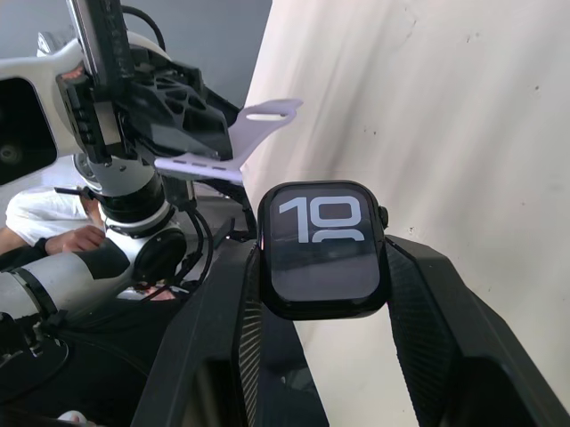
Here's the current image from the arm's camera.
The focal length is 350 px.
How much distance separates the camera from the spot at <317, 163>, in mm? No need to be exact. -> 304 millimeters.
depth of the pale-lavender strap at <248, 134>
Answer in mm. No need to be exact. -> 134 millimeters.
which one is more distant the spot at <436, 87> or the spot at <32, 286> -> The spot at <32, 286>.
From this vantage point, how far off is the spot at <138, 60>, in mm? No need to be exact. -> 156 millimeters.
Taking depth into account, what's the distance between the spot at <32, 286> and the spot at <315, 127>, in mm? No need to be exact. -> 286 millimeters.
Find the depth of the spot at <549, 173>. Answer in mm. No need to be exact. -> 118 millimeters.
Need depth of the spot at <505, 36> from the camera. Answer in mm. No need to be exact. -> 146 millimeters.
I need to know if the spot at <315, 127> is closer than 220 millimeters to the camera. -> No.
